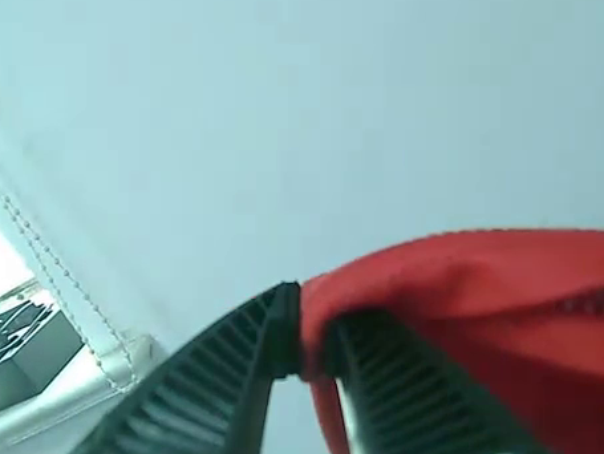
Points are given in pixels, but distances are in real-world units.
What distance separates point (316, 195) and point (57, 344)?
32.3cm

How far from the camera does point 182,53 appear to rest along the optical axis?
513 millimetres

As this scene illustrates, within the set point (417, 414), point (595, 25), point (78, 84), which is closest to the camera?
point (417, 414)

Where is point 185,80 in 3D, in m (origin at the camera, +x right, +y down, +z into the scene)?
(-0.100, -0.126, 0.517)

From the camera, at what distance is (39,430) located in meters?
0.601

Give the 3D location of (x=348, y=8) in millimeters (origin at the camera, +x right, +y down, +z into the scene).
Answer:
(38, -181, 486)

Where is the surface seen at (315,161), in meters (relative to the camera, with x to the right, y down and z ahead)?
(0.012, -0.058, 0.522)

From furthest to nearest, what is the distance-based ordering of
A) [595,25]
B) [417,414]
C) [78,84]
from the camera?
[78,84], [595,25], [417,414]

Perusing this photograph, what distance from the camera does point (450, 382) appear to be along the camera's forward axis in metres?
0.097

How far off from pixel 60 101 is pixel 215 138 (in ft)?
0.463

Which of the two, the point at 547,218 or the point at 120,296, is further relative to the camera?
the point at 120,296

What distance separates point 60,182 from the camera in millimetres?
556

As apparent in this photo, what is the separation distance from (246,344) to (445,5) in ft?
1.438

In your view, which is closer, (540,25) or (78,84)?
(540,25)

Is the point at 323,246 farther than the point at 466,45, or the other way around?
the point at 323,246

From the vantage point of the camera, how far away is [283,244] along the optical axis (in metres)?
0.548

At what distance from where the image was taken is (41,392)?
2.033 ft

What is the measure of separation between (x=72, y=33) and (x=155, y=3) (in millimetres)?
80

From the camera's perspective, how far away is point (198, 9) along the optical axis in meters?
0.503

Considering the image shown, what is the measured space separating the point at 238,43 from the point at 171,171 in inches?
5.04

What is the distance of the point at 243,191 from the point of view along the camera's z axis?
53.7 centimetres

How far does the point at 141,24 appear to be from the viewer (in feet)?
1.686

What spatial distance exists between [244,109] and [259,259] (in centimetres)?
13.7
